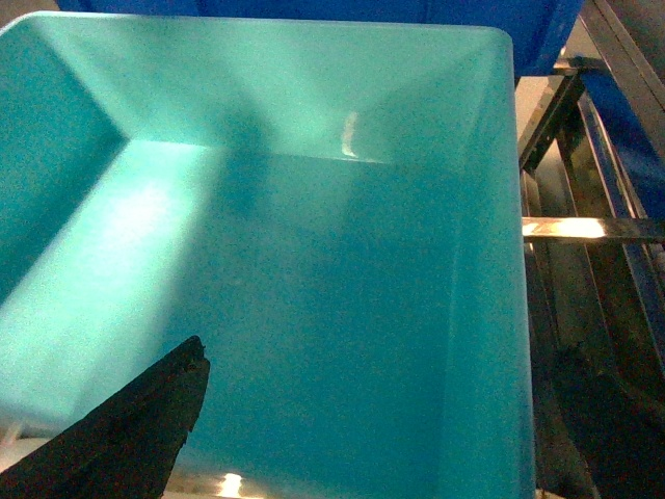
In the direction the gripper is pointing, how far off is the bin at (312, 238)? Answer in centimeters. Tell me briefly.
18.4 centimetres more.
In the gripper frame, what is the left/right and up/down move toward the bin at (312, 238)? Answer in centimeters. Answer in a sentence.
Aligning the claw with the bin at (312, 238) in gripper coordinates takes 3.5 centimetres to the left and 6.6 centimetres down.
